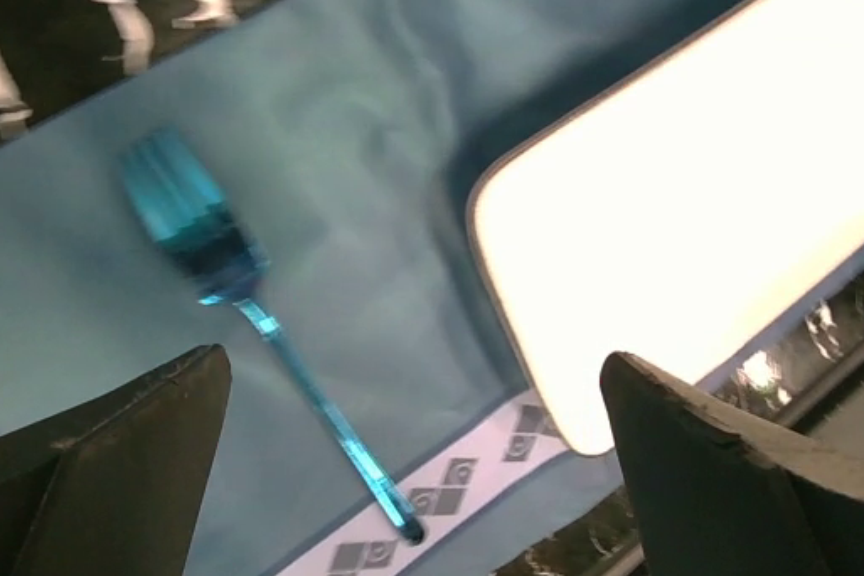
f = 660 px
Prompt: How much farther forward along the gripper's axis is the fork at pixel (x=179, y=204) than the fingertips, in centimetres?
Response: 6.9cm

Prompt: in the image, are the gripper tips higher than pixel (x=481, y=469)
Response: Yes

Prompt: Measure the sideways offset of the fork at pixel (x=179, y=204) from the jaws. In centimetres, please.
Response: Left: 7.5cm

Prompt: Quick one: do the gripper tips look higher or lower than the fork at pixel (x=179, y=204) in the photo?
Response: Lower

